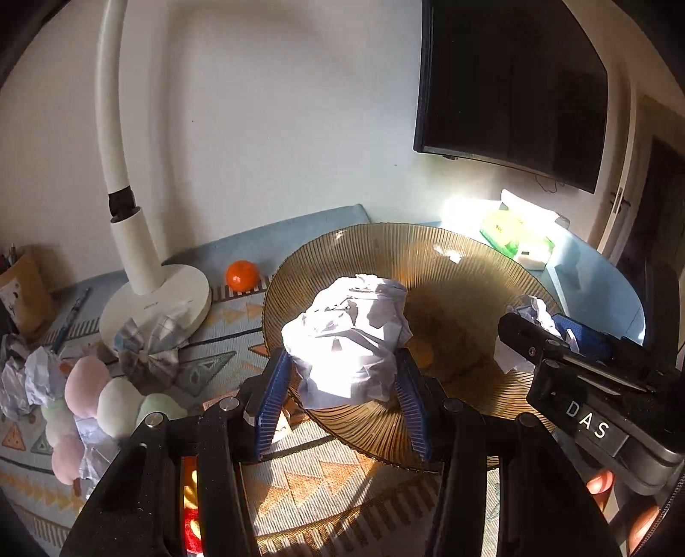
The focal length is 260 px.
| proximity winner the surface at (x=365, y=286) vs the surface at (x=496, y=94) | surface at (x=365, y=286) |
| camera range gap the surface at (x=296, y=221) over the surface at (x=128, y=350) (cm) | 20.4 |
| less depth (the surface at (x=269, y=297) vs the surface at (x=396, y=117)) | surface at (x=269, y=297) |
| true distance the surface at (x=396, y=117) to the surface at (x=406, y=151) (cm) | 6.4 |
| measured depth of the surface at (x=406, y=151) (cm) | 39.2 |
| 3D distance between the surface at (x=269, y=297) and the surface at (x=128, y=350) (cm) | 15.7 |
